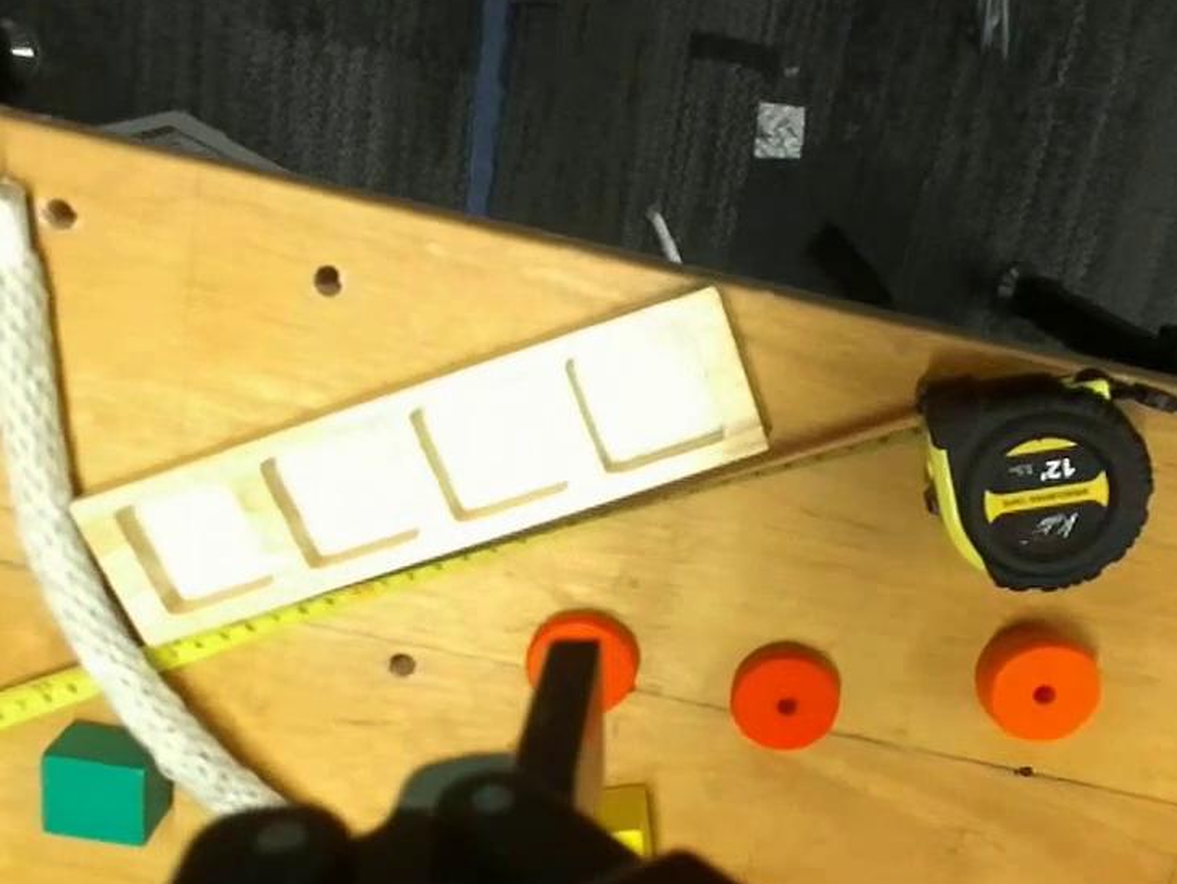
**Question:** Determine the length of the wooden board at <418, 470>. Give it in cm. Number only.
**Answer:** 21

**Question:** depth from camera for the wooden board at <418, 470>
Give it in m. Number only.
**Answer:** 0.37

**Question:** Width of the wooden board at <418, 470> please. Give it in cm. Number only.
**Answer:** 5

